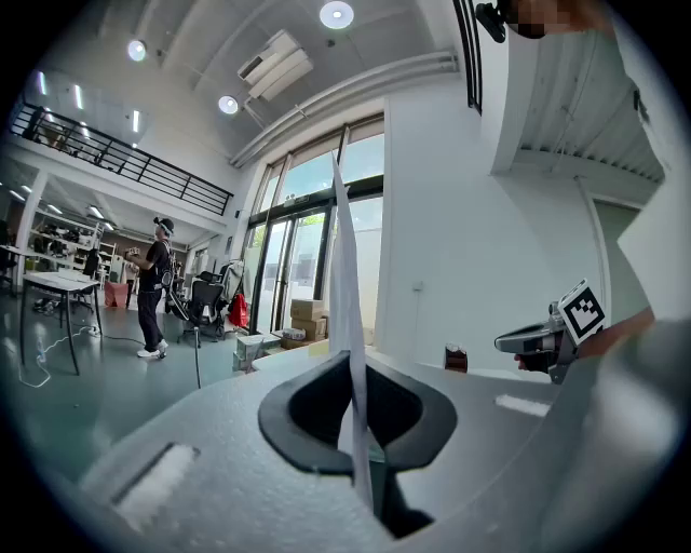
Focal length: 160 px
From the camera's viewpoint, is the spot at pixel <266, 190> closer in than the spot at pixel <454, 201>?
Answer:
No.
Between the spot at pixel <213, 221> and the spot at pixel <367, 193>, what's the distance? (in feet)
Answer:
Best guess: 13.6 feet.
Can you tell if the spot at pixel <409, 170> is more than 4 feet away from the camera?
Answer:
Yes.
